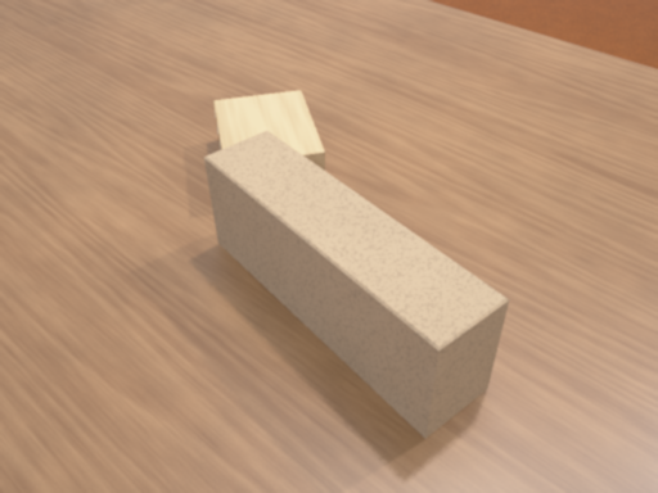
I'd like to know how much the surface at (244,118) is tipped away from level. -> 0 degrees
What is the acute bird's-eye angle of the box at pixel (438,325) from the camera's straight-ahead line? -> 39 degrees
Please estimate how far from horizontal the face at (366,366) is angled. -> 90 degrees
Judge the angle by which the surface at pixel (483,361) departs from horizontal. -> 90 degrees
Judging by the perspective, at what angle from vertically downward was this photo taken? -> 48 degrees
